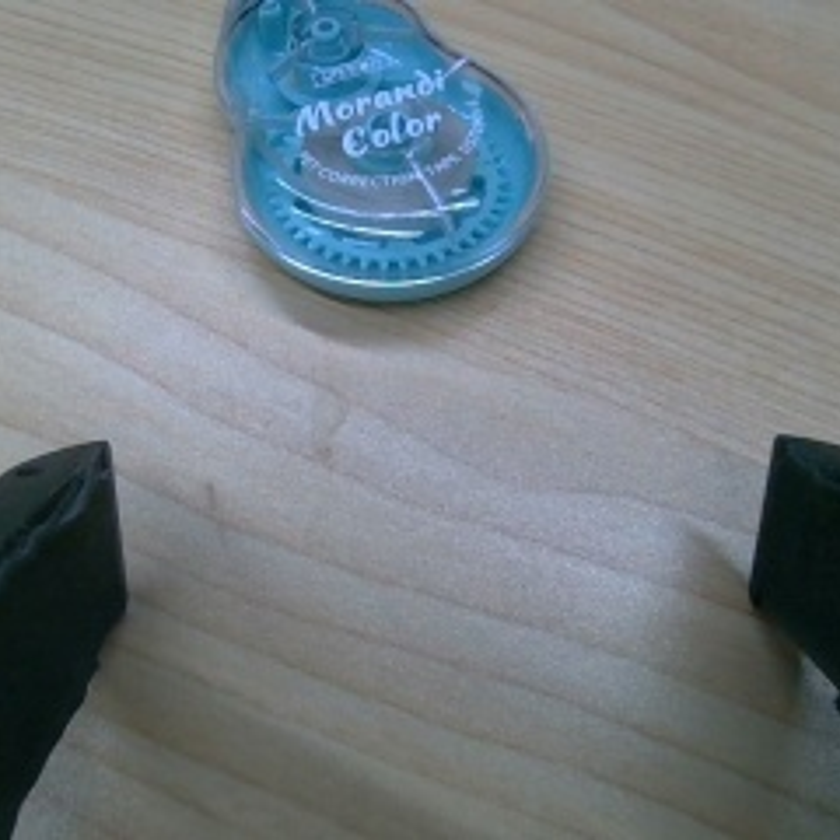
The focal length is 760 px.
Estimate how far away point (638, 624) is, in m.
0.099
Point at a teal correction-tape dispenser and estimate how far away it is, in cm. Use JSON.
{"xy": [386, 152], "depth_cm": 12.1}
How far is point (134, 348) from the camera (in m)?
0.119
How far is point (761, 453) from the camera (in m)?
0.111
